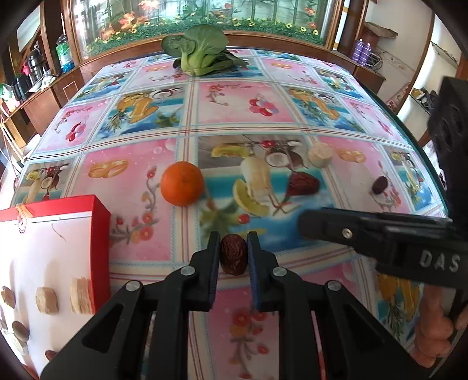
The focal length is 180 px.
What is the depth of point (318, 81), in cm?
32.0
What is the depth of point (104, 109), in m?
0.22
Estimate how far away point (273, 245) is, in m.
0.13
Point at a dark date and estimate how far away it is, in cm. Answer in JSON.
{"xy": [234, 257], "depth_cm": 10.6}
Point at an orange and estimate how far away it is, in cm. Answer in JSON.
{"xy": [182, 182], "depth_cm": 12.0}
